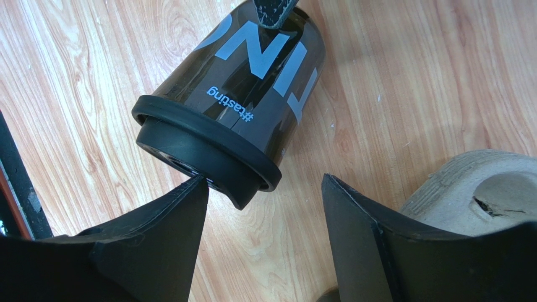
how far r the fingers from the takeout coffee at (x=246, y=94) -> The fingertips are 50 mm from the takeout coffee at (x=246, y=94).
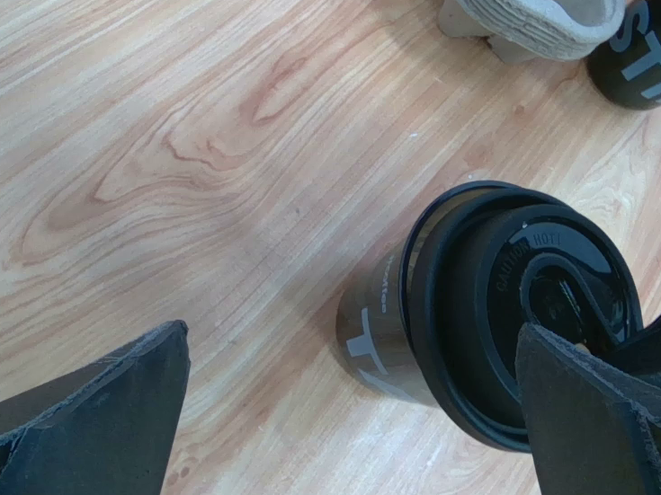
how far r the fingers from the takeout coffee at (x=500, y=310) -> The fingertips are 55 mm from the takeout coffee at (x=500, y=310).
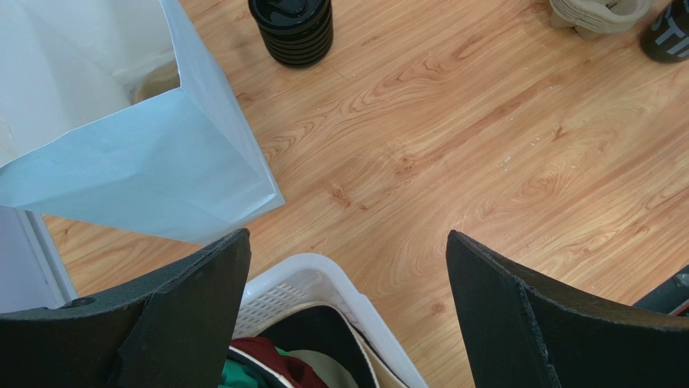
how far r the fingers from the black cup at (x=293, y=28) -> The fingertips are 307 mm from the black cup at (x=293, y=28).
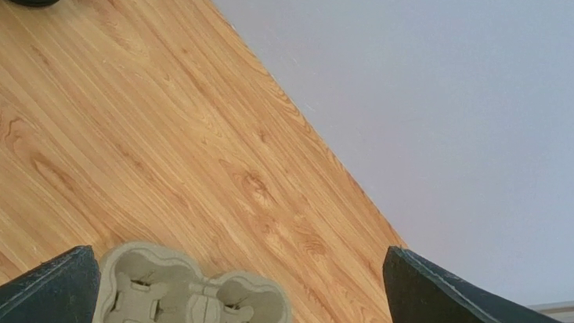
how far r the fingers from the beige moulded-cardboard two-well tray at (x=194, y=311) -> The fingertips are 348 mm from the beige moulded-cardboard two-well tray at (x=194, y=311).
